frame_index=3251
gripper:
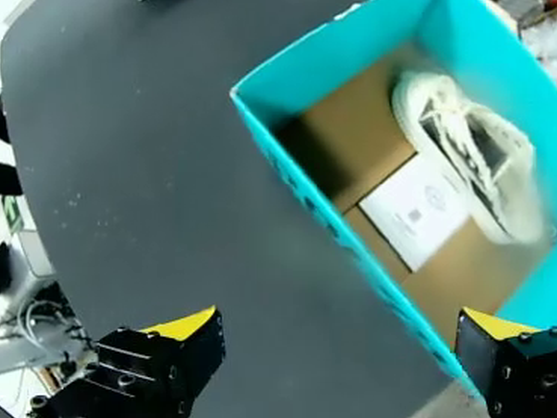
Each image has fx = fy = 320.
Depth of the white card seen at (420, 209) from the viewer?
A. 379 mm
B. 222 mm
A
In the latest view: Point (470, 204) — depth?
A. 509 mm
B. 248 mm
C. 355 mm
C
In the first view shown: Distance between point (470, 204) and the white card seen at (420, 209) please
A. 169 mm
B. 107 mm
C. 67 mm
C
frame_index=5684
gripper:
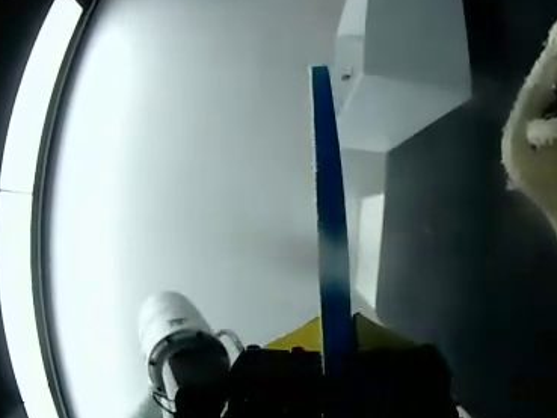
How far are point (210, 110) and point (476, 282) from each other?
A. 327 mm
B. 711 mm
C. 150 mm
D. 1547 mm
D
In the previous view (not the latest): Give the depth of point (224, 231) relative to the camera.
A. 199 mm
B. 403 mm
B
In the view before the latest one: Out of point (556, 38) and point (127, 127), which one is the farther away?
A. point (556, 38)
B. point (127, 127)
A
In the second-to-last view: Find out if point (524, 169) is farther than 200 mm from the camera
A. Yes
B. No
A
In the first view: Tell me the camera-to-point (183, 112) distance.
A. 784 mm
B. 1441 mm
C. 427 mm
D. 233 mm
C
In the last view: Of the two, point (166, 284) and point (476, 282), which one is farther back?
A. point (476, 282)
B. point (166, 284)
B
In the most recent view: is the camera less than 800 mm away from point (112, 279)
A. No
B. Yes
A
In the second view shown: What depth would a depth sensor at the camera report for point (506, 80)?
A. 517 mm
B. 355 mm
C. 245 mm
C
